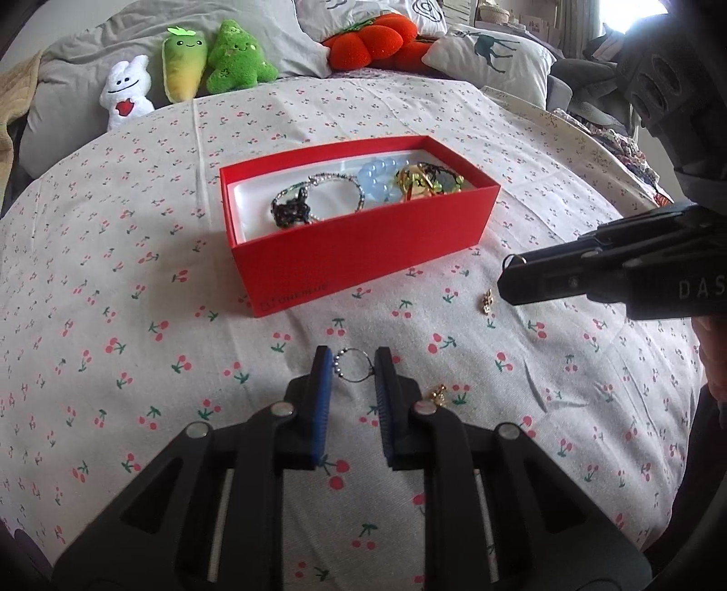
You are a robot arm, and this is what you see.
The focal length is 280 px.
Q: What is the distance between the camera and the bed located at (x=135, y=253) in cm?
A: 17.5cm
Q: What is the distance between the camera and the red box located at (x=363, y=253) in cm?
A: 15.8cm
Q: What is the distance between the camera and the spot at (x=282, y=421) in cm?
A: 7.1cm
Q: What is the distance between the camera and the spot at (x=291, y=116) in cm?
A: 31.8cm
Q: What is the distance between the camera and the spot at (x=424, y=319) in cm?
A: 16.0cm
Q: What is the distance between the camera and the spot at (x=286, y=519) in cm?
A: 8.7cm
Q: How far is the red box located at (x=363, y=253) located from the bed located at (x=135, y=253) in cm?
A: 18.1cm
